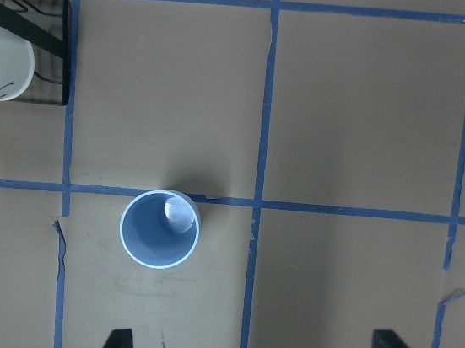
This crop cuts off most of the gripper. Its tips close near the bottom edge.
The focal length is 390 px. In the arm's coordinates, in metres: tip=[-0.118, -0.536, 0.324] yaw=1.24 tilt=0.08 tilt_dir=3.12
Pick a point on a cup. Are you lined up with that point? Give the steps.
Cup: at (159, 226)
Going straight down, the gripper lands at: (238, 235)
Error right in the image ≈ -0.097 m
Error up in the image ≈ 0.013 m
Image right, in the arm's axes = (cos(yaw), sin(yaw)) = (cos(1.24), sin(1.24)) = (0.325, 0.946)
Image up, in the arm's axes = (-sin(yaw), cos(yaw)) = (-0.946, 0.325)
Move = error right × image right + error up × image up = -0.097 × (0.325, 0.946) + 0.013 × (-0.946, 0.325) = (-0.044, -0.088) m
Target = tip + move = (-0.118, -0.536) + (-0.044, -0.088) = (-0.162, -0.624) m
Length of the move = √((-0.044)² + (-0.088)²) = 0.098 m
Lined up (within 0.02 m)? 0.098 ≥ 0.02, so no
